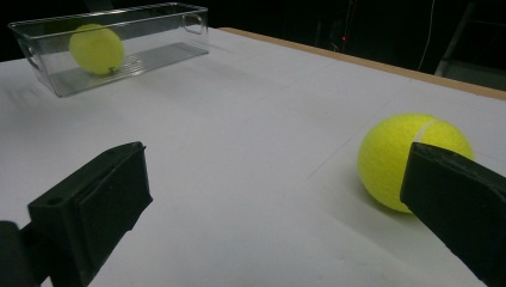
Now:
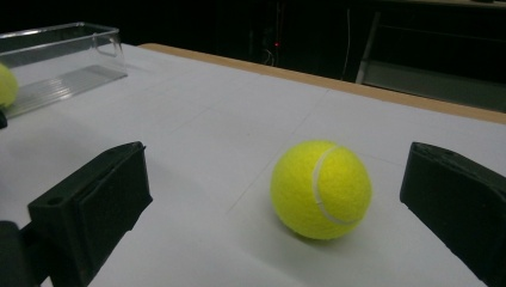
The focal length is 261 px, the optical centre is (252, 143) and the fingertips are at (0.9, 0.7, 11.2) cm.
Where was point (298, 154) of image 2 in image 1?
[397, 123]
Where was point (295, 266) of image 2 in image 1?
[377, 233]
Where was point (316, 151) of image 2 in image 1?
[417, 121]
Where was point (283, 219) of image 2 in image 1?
[369, 188]
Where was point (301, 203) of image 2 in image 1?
[396, 169]
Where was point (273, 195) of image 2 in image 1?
[362, 163]
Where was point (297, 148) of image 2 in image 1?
[394, 119]
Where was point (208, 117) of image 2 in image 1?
[285, 94]
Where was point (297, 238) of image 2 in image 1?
[380, 210]
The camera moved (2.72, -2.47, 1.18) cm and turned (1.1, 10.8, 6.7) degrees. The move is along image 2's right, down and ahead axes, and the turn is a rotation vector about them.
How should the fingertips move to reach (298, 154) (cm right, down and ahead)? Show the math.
Match in image 1: (397, 123)
Lens distortion: small
Corrected for the turn = (397, 123) rotated by (-1.1, -10.8, -6.7) degrees = (335, 117)
Parallax in x = 335 - 298 = 37 px
Pixels from centre = 335 - 252 = 83 px
Depth = (focal length × move right - pixels from centre × move ahead) / parallax = (261 × 2.72 - 83 × 1.18) / 37 = (709.92 - 97.94) / 37 = 611.98 / 37 = 16.5 cm
Right of the camera = (x - centre x) × depth / focal length = (298 - 252) × 16.5 / 261 = 2.9 cm
Down from the camera = (y - centre y) × depth / focal length = (154 - 143) × 16.5 / 261 = 0.7 cm
From the fingertips = (right, down, depth) - fingertips = (2.9, 0.7, 16.5) - (0.9, 0.7, 11.2) = (2.0, 0.0, 5.3) cm
Would closing now pinch that exact spot? no
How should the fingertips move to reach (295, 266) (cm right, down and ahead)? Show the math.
Match in image 1: (377, 233)
Lens distortion: small
Corrected for the turn = (377, 233) rotated by (-1.1, -10.8, -6.7) degrees = (331, 221)
Parallax in y = 221 - 266 = -45 px
Pixels from centre = 221 - 143 = 78 px
Depth = (focal length × move down - pixels from centre × move ahead) / parallax = (261 × (-2.47) - 78 × 1.18) / (-45) = (-644.67 - 92.04) / (-45) = -736.71 / (-45) = 16.4 cm
Right of the camera = (x - centre x) × depth / focal length = (295 - 252) × 16.4 / 261 = 2.7 cm
Down from the camera = (y - centre y) × depth / focal length = (266 - 143) × 16.4 / 261 = 7.7 cm
From the fingertips = (right, down, depth) - fingertips = (2.7, 7.7, 16.4) - (0.9, 0.7, 11.2) = (1.8, 7.0, 5.2) cm
Would closing now pinch that exact spot? no
